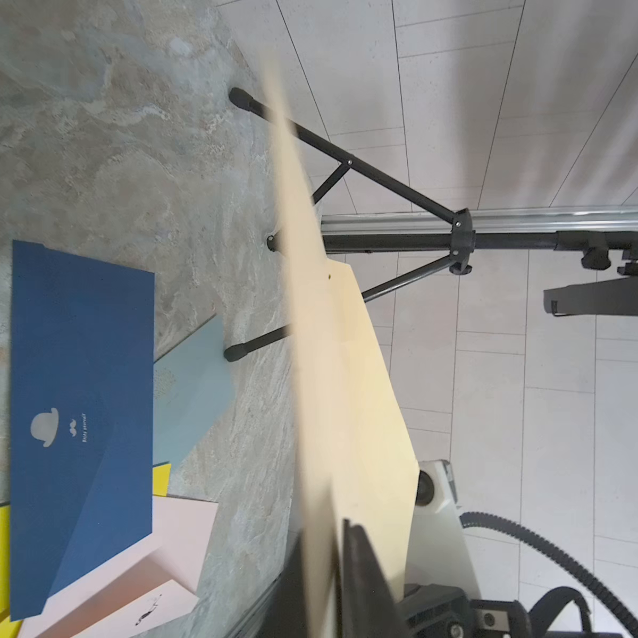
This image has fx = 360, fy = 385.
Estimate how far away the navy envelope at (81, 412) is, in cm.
25.2
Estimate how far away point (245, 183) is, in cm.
46.3
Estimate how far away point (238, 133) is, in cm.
43.9
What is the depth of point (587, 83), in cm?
43.1
